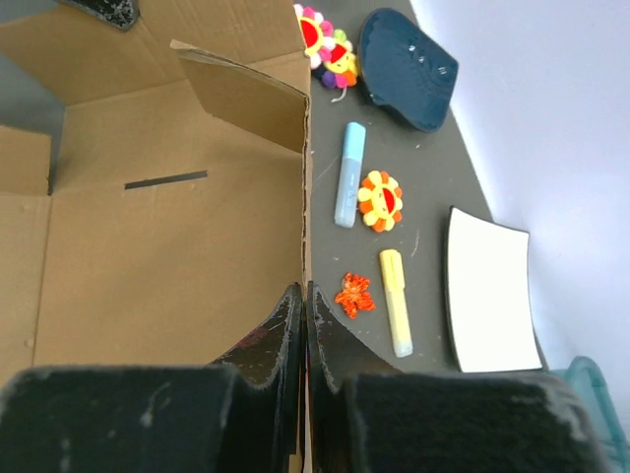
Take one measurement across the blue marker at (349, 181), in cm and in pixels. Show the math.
Actual size ≈ 11.8 cm
Opposite edges: (343, 227), (357, 123)
Size in the image = √((357 − 343)² + (227 − 123)²) = 105 px
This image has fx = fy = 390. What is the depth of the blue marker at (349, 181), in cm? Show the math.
Depth = focal length × actual size / size in the image = 390 × 11.8 / 105 = 43.8 cm
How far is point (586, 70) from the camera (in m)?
0.48
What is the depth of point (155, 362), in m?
0.20
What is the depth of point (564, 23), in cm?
47.8
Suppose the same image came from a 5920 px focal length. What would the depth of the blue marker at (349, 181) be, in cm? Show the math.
Depth = focal length × actual size / size in the image = 5920 × 11.8 / 105 = 665.3 cm
